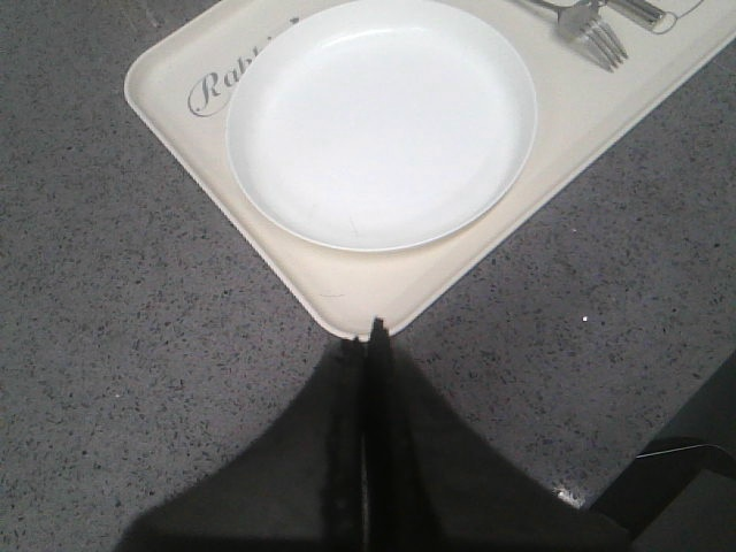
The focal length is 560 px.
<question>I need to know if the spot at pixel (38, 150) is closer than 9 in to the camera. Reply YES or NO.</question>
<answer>NO.</answer>
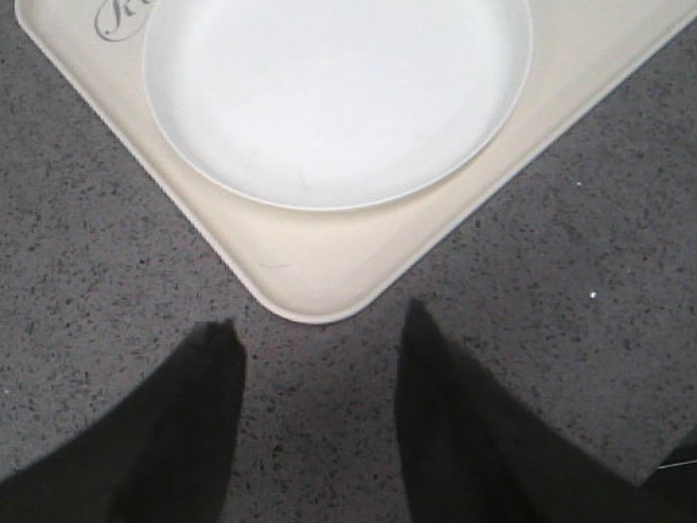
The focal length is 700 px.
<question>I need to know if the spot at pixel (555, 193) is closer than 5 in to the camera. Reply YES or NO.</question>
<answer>NO.</answer>
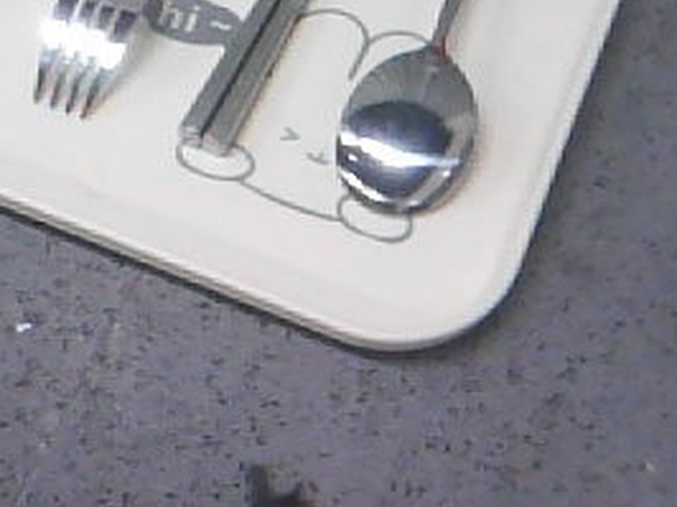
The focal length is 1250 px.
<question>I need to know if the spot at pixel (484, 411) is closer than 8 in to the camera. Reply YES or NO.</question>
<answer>NO.</answer>
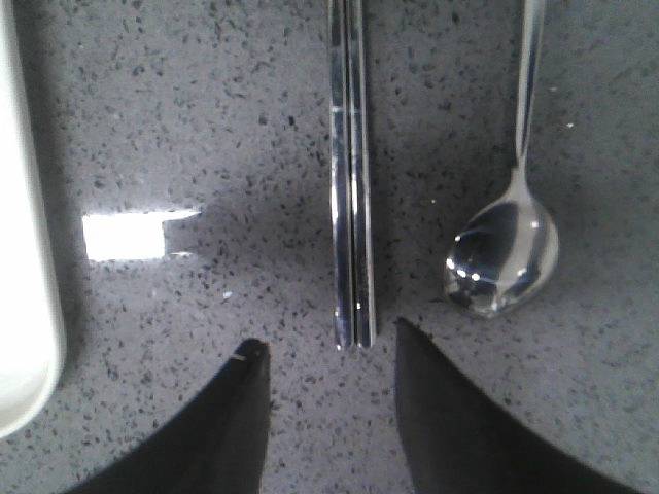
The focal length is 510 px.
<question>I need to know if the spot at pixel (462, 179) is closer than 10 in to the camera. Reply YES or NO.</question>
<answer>YES.</answer>
